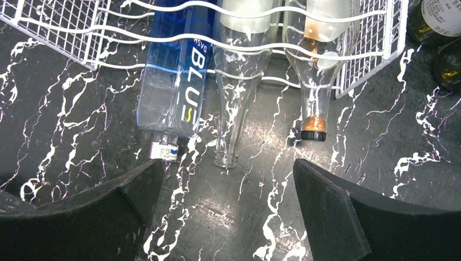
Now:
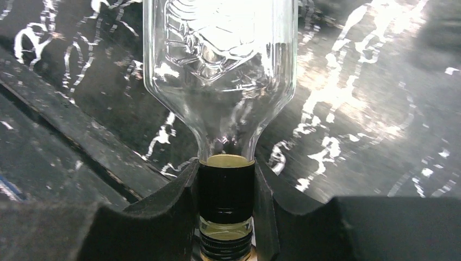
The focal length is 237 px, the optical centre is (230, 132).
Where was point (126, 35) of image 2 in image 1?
[84, 178]
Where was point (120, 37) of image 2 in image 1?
[82, 179]
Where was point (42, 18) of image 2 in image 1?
[37, 175]
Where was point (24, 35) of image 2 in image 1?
[26, 185]
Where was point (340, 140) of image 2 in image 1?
[188, 209]
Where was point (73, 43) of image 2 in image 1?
[56, 185]
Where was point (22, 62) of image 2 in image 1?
[24, 200]
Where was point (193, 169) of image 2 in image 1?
on the gripper
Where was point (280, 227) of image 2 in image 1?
on the gripper
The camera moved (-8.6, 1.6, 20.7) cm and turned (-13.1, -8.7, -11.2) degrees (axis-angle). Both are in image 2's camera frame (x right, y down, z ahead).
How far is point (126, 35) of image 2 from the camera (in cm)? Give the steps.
In image 1: (84, 178)
Lens distortion: small
Corrected for the turn = (84, 178) rotated by (13.1, 8.7, 11.2) degrees = (130, 99)
Shift in y = 99 − 35 = 64 px
Pixels from centre = 99 − 132 = -33 px
Depth = (focal length × move down − pixels from centre × move ahead) ÷ shift = (237 × 1.6 − (-33) × 20.7) ÷ 64 = (379.2 − (-683.1)) ÷ 64 = 1062.3 ÷ 64 = 16.6 cm
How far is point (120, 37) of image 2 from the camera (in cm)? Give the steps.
In image 1: (82, 179)
Lens distortion: small
Corrected for the turn = (82, 179) rotated by (13.1, 8.7, 11.2) degrees = (128, 99)
Shift in y = 99 − 37 = 62 px
Pixels from centre = 99 − 132 = -33 px
Depth = (focal length × move down − pixels from centre × move ahead) ÷ shift = (237 × 1.6 − (-33) × 20.7) ÷ 62 = (379.2 − (-683.1)) ÷ 62 = 1062.3 ÷ 62 = 17.1 cm
